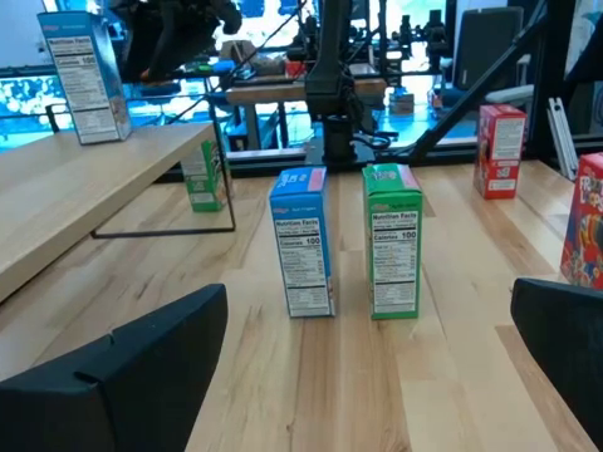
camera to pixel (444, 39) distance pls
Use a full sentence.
The camera depth at pixel (444, 39) is 288.2 centimetres.
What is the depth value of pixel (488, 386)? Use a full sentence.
In camera coordinates, pixel (488, 386) has a depth of 29.9 centimetres.
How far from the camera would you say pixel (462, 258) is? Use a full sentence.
The depth of pixel (462, 258) is 45.9 centimetres.
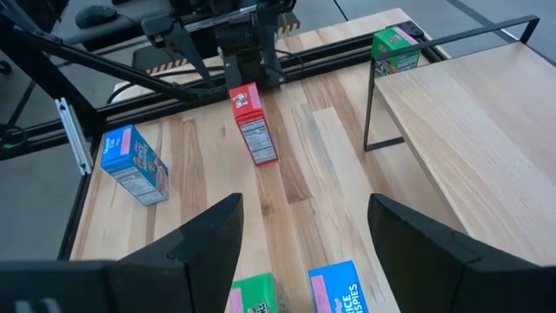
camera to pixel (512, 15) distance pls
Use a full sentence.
The camera depth at pixel (512, 15) is 197.0 centimetres.
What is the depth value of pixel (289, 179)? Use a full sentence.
In camera coordinates, pixel (289, 179) has a depth of 46.8 centimetres.
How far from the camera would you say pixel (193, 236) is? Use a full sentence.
The depth of pixel (193, 236) is 7.0 centimetres.
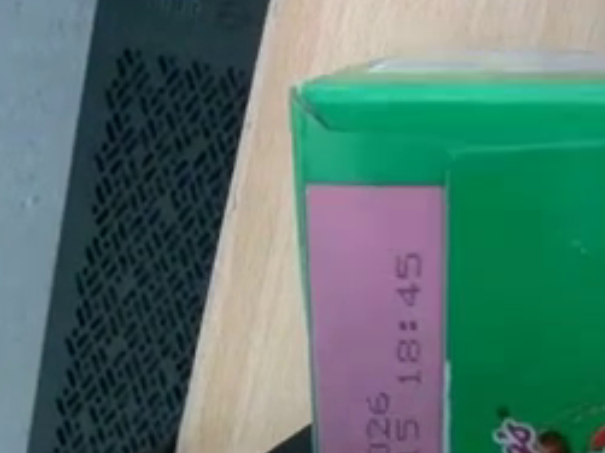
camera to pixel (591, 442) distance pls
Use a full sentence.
The camera depth at pixel (591, 442) is 6.7 centimetres.
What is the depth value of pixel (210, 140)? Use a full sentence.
In camera coordinates, pixel (210, 140) has a depth of 78.8 centimetres.
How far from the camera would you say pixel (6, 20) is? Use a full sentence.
The depth of pixel (6, 20) is 127.7 centimetres.
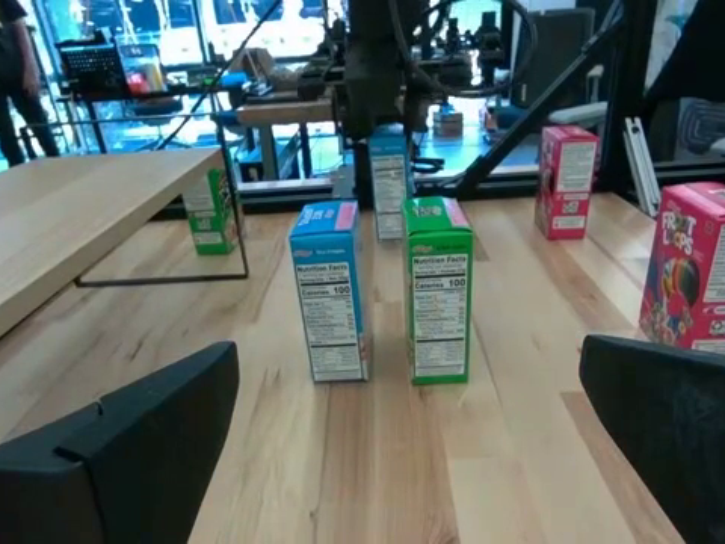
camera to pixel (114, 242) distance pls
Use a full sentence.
The camera depth at pixel (114, 242) is 29.7 centimetres.
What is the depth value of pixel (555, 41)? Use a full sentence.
In camera coordinates, pixel (555, 41) has a depth of 298.5 centimetres.
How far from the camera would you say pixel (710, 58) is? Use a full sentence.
The depth of pixel (710, 58) is 143.4 centimetres.
